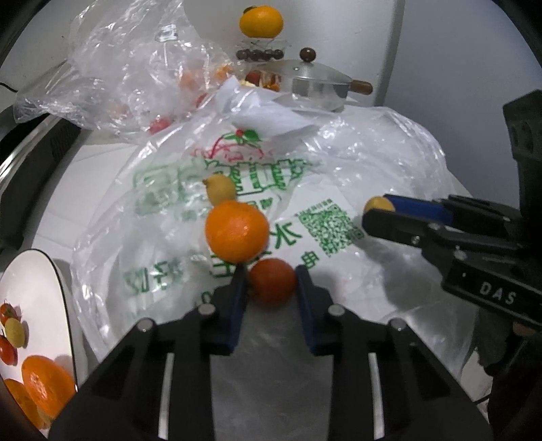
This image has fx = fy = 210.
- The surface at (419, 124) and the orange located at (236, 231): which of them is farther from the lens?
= surface at (419, 124)
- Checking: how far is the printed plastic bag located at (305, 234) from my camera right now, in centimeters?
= 15
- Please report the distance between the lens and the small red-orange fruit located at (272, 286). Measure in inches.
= 4
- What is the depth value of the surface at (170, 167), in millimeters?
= 144
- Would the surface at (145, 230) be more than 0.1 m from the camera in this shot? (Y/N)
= Y
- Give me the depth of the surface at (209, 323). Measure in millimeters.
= 72
